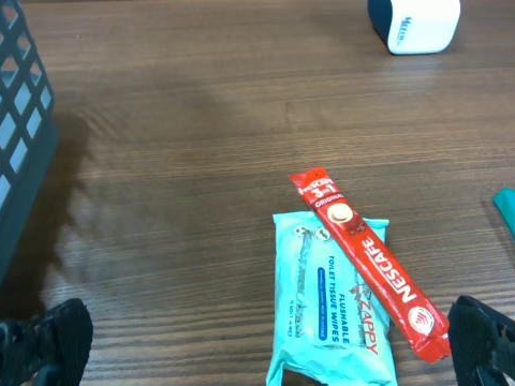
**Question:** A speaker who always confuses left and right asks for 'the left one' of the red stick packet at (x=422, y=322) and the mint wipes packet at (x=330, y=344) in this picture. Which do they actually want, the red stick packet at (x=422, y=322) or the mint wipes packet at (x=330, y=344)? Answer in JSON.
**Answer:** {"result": "the red stick packet"}

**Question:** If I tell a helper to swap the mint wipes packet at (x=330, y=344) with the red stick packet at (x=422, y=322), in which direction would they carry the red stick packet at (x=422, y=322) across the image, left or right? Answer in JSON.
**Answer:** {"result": "left"}

